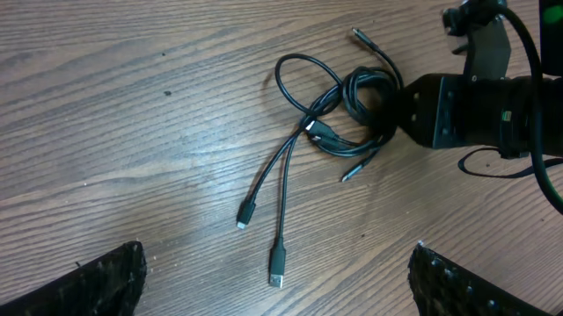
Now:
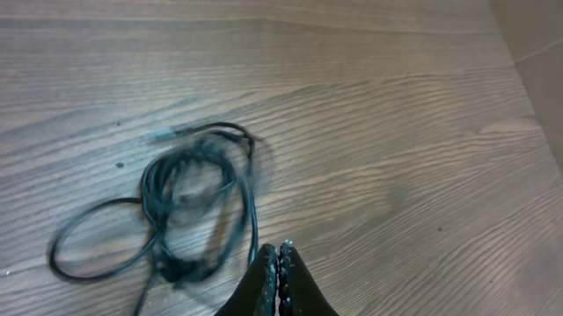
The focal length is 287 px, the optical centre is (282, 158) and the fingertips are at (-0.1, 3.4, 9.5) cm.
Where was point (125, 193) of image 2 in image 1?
[174, 119]
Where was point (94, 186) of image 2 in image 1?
[147, 112]
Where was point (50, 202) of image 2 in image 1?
[111, 126]
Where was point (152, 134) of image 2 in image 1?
[195, 64]
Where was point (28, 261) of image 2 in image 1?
[99, 175]
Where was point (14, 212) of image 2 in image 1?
[84, 134]
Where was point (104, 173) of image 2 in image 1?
[154, 100]
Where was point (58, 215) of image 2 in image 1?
[119, 137]
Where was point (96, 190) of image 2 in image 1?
[149, 115]
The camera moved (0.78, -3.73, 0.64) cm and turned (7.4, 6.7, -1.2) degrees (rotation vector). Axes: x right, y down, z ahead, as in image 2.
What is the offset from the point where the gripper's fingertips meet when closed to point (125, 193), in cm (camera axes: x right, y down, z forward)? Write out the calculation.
Same point in image 1: (174, 119)
Lens distortion: small
Without the rotation = (174, 119) rotated by (-7.4, -6.7, 1.2) degrees = (136, 153)
Parallax in y = 153 − 193 = -40 px
Pixels from centre = 153 − 158 = -5 px
Depth = (focal length × move down − pixels from centre × move ahead) ÷ parallax = (287 × (-3.73) − (-5) × 0.64) ÷ (-40) = (-1070.51 − (-3.2)) ÷ (-40) = -1067.31 ÷ (-40) = 26.7 cm
Right of the camera = (x − centre x) × depth ÷ focal length = (125 − 282) × 26.7 ÷ 287 = -14.6 cm
Down from the camera = (y − centre y) × depth ÷ focal length = (193 − 158) × 26.7 ÷ 287 = 3.3 cm
From the fingertips = (right, down, depth) − fingertips = (-14.6, 3.3, 26.7) − (-0.1, 3.4, 9.5) = (-14.5, -0.1, 17.2) cm
Is that point where the fingertips would close? no
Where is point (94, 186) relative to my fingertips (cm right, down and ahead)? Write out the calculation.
Same point in image 1: (147, 112)
Lens distortion: small
Without the rotation = (147, 112) rotated by (-7.4, -6.7, 1.2) degrees = (106, 144)
Parallax in y = 144 − 186 = -42 px
Pixels from centre = 144 − 158 = -14 px
Depth = (focal length × move down − pixels from centre × move ahead) ÷ parallax = (287 × (-3.73) − (-14) × 0.64) ÷ (-42) = (-1070.51 − (-8.96)) ÷ (-42) = -1061.55 ÷ (-42) = 25.3 cm
Right of the camera ≈ -16.8 cm
Down from the camera ≈ 2.5 cm
From the fingertips = (right, down, depth) − fingertips = (-16.8, 2.5, 25.3) − (-0.1, 3.4, 9.5) = (-16.7, -0.9, 15.8) cm
Is that point where the fingertips would close? no
